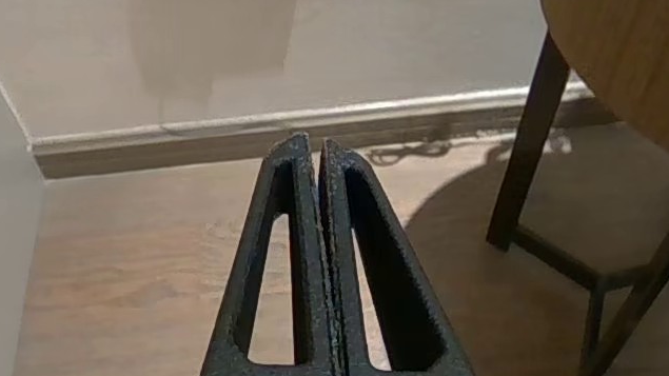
Pixel (175, 233) has a depth from the camera of eight hundred sixty-nine millimetres.
In this photo, of pixel (109, 35) and pixel (239, 129), the more distant one is pixel (239, 129).
Taking depth into account, pixel (604, 236) and pixel (109, 35) are six hundred thirty millimetres apart.
In the real scene, pixel (239, 129) and pixel (415, 42) are separated by two hundred fifty-two millimetres, point to point.
Measured point to point, pixel (518, 355) and pixel (175, 233) are four hundred thirty millimetres apart.
The camera sees pixel (415, 42) at a depth of eight hundred forty-one millimetres.
In camera coordinates, pixel (418, 220) has a depth of eight hundred eighty-nine millimetres.
